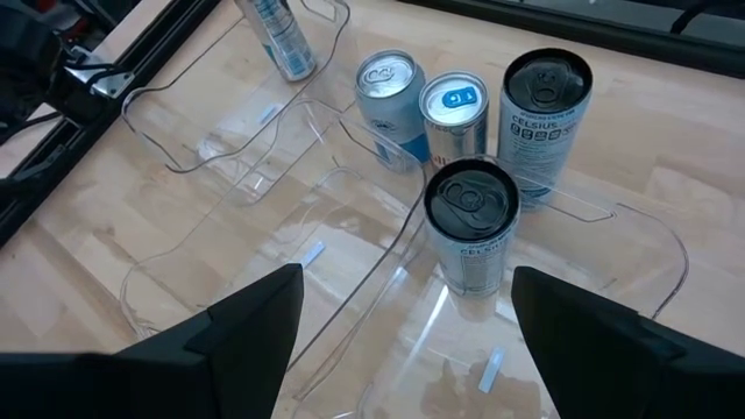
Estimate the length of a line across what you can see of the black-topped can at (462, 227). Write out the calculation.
Physical span ≈ 4.8 cm
Edge pixels: (428, 227), (515, 227)
Apparent span = 515 − 428 = 87 px
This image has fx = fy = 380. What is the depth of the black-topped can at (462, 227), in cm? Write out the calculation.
Distance = focal length × physical span ÷ apparent span = 380 × 4.8 ÷ 87 = 21.0 cm
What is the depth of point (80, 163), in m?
0.58
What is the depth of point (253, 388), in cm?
7.3
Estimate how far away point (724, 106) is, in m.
0.36
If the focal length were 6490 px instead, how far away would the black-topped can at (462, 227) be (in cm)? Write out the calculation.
Distance = focal length × physical span ÷ apparent span = 6490 × 4.8 ÷ 87 = 358.1 cm
